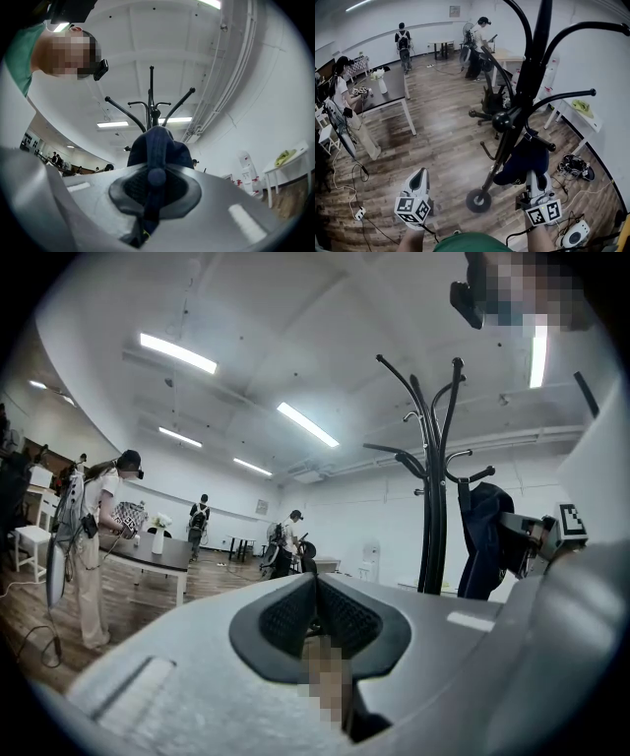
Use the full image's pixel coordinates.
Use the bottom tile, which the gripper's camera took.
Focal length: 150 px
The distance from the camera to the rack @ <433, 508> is 27.4 cm.
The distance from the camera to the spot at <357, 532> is 321.3 cm.
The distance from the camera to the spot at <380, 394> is 228.7 cm.
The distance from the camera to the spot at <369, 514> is 315.1 cm.
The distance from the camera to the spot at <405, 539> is 247.5 cm.
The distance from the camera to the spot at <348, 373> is 201.6 cm.
